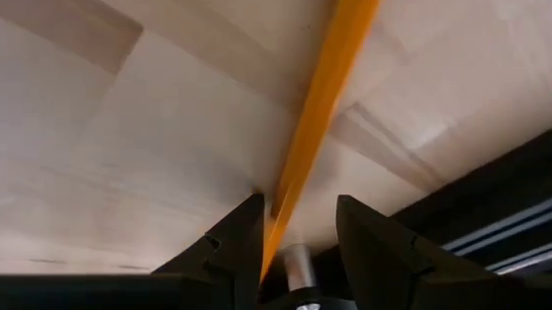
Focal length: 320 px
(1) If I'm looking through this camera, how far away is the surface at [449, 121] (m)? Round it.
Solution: 0.10 m
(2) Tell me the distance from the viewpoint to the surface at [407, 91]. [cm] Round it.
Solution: 9 cm
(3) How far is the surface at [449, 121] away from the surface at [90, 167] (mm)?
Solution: 108 mm
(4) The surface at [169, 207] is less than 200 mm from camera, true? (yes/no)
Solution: Yes
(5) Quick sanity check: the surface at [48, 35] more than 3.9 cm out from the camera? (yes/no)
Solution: Yes
